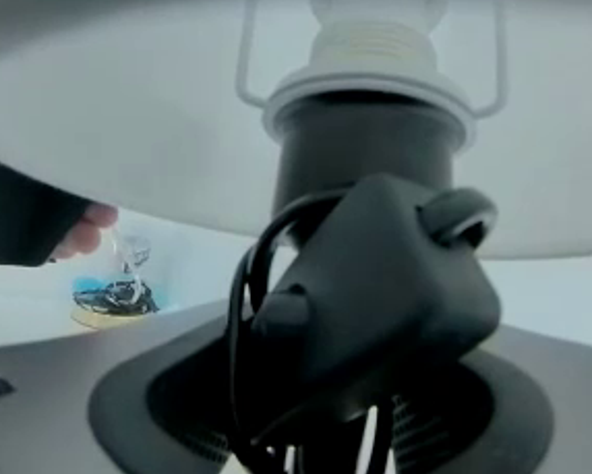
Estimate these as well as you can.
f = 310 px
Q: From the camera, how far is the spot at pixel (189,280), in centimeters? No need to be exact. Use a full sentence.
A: The camera sees the spot at pixel (189,280) at a depth of 78cm.
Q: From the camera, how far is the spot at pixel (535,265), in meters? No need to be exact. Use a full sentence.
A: From where the picture was taken, the spot at pixel (535,265) is about 0.39m away.
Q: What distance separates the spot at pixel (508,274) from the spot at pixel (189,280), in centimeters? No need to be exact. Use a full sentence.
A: The actual distance between the spot at pixel (508,274) and the spot at pixel (189,280) is close to 68cm.
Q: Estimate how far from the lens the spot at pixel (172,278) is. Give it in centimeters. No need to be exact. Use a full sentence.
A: Looking through the camera, the spot at pixel (172,278) is about 81cm away.
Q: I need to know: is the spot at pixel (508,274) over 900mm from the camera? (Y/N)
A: N
